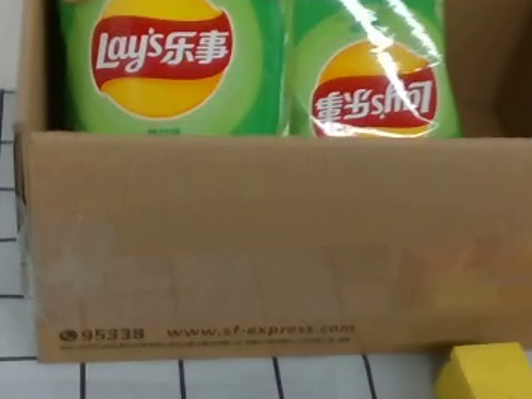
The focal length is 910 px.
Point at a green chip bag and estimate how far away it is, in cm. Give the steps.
Location: (176, 27)
Edges: (59, 9), (289, 9)
Span in pixels = 289 - 59 = 230 px
Physical span ≈ 11.3 cm
Depth = focal length · physical span / span in pixels = 910 · 11.3 / 230 = 44.7 cm
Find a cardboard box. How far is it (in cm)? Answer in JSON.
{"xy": [189, 247], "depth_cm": 40.4}
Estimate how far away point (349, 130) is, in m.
0.469
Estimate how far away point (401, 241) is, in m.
0.419
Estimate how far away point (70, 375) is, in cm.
46.4
